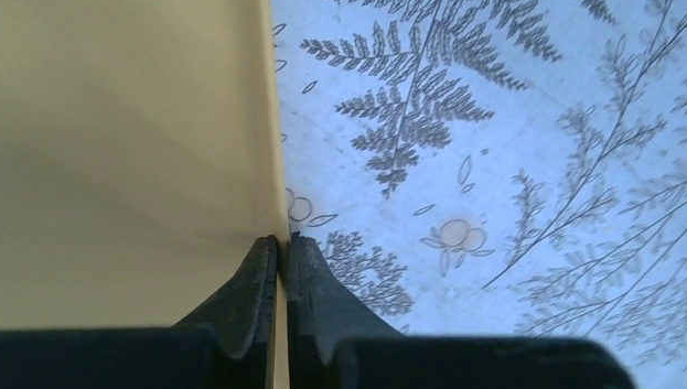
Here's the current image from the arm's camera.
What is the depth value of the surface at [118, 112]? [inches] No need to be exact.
5 inches.

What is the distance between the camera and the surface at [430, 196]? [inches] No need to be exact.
6 inches.

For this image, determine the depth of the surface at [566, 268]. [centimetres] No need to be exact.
17 centimetres.

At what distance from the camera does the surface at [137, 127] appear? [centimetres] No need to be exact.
13 centimetres.

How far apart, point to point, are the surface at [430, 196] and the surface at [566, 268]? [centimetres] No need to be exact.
6 centimetres.

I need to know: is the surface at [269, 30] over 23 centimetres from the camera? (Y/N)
N.

